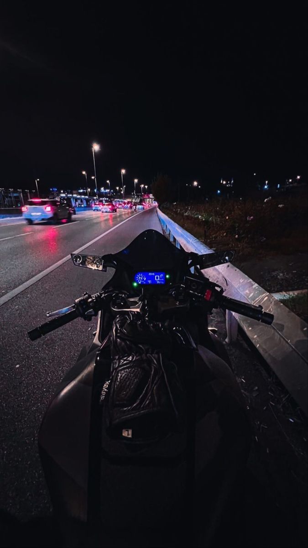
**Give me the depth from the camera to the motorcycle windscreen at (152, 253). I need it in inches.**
52.5 inches

